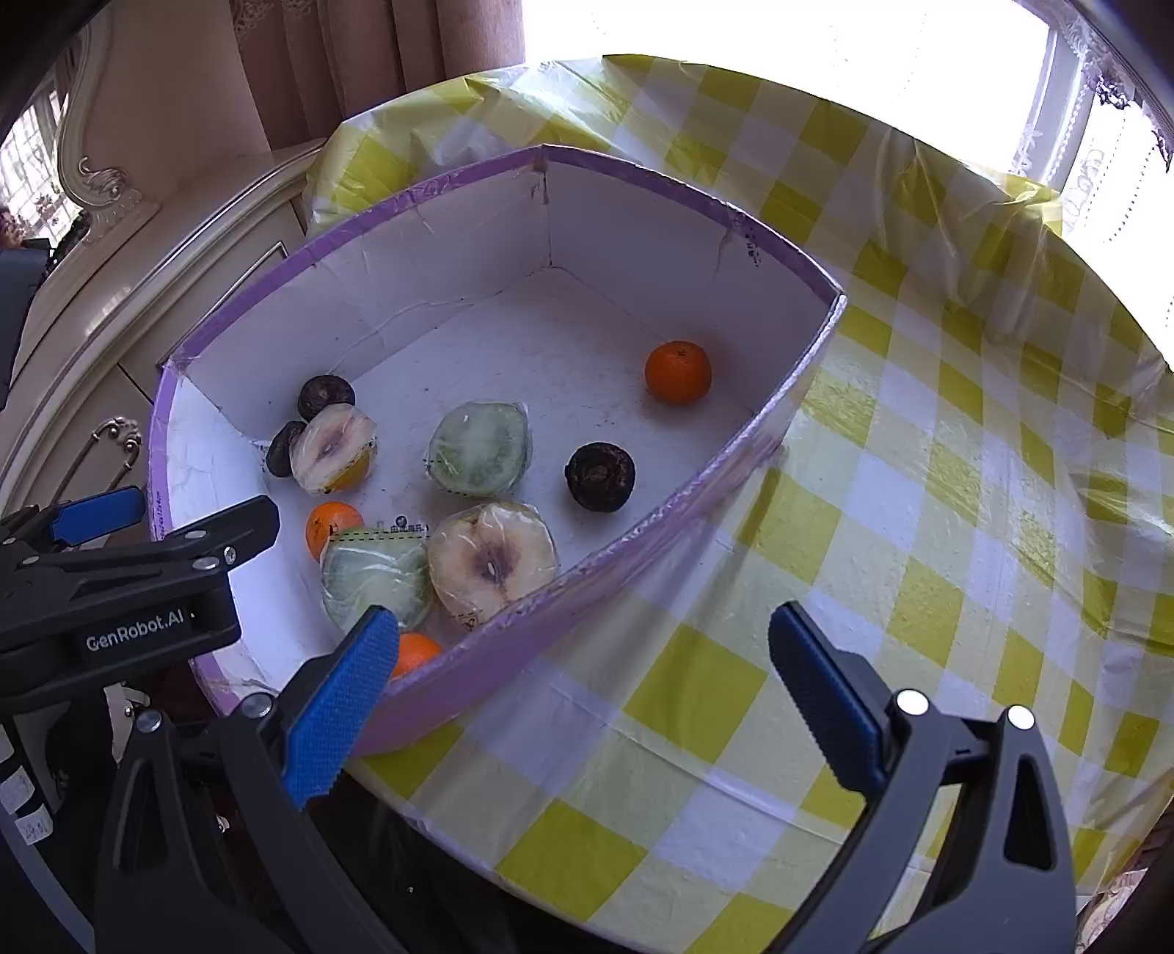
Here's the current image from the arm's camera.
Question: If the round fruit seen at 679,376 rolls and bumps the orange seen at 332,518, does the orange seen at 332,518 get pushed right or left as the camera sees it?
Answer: left

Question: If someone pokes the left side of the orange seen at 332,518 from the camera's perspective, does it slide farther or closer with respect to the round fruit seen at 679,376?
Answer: closer

